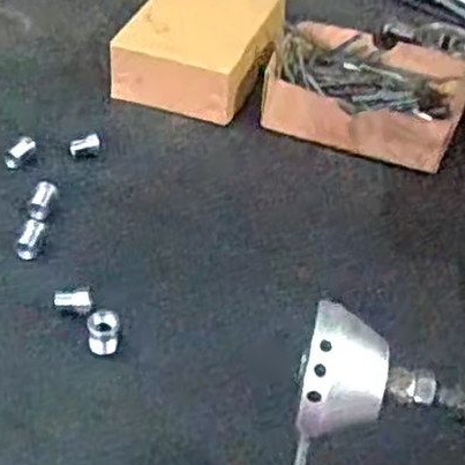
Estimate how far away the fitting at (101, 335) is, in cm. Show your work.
Endpoints: (103, 309), (103, 356)
True size ≈ 3.0 cm
Size in pixels = 356 − 309 = 47 px
Focal length ≈ 810 px
Depth = focal length × true size ÷ size in pixels = 810 × 3.0 ÷ 47 = 51.7 cm
